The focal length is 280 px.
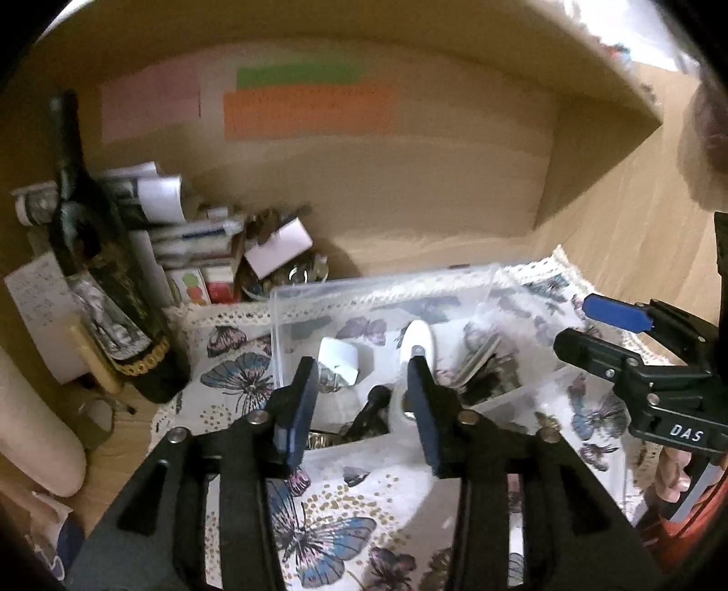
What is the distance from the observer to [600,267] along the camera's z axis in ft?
1.091

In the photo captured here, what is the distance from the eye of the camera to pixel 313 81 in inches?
9.90

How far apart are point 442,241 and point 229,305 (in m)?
0.331

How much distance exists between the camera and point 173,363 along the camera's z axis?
21.8 centimetres

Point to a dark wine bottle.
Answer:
(98, 272)

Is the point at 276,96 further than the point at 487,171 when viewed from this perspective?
No

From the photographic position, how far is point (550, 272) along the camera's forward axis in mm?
419

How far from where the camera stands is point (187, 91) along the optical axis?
8.21 inches

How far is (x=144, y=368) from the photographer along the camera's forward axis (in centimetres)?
18.4

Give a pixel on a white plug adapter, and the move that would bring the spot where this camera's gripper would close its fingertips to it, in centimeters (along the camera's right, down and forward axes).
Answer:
(339, 359), offset (-2.1, 2.2, 10.5)

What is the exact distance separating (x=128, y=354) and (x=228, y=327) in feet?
0.386

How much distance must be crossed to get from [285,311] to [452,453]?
0.755 ft

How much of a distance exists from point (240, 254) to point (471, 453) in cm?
27.8

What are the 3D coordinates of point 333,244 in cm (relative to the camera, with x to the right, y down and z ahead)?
(-4.3, -6.9, 38.9)

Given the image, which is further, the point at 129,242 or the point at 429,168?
the point at 429,168

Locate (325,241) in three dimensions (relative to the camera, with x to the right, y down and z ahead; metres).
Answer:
(-0.054, -0.073, 0.382)

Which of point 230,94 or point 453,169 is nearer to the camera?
point 230,94

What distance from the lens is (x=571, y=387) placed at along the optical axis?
0.247m

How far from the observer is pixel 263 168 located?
0.985 ft
